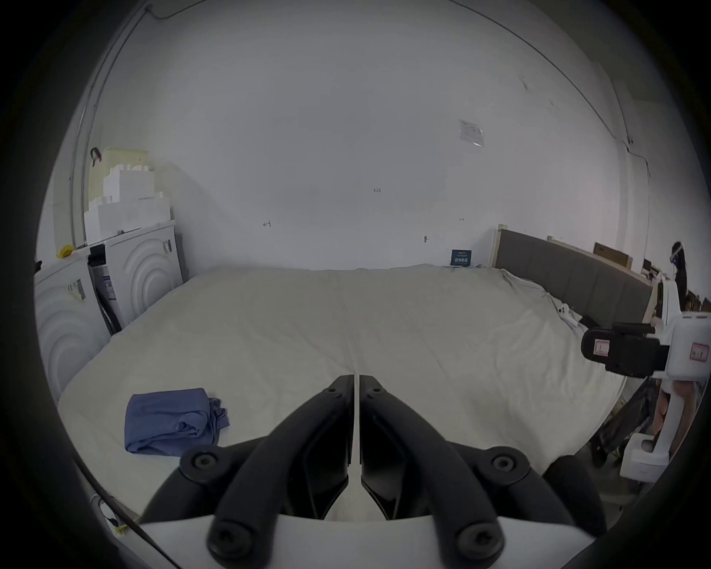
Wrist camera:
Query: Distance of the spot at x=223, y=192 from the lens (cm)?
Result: roughly 101.0 cm
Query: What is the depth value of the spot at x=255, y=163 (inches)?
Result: roughly 38.7 in
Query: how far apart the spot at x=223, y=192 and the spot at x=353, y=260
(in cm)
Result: roughly 90.4 cm
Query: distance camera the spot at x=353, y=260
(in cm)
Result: roughly 127.7 cm
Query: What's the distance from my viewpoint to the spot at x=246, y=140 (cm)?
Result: roughly 91.8 cm
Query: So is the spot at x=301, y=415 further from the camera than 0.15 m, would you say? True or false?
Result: false
